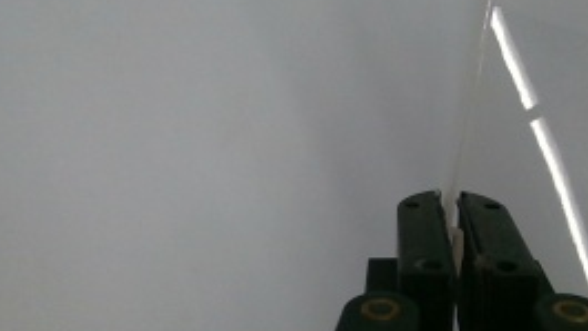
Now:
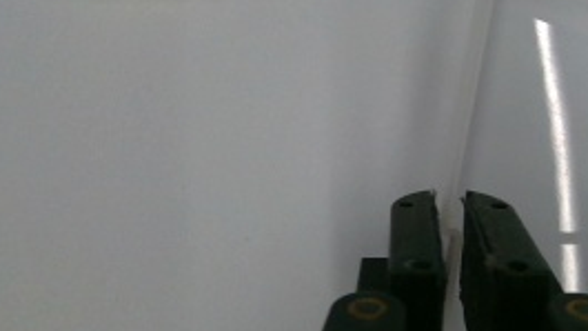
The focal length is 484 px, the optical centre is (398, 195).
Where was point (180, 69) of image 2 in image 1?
out of view
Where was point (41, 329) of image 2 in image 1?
out of view
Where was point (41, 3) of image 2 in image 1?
out of view
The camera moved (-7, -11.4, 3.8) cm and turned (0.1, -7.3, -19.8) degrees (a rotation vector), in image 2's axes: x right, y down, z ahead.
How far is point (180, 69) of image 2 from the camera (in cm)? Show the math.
Same point in image 1: out of view, so can't triangulate
Depth ≈ 11.6 cm
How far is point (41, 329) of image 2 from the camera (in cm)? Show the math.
Same point in image 1: out of view, so can't triangulate
Depth ≈ 10.6 cm
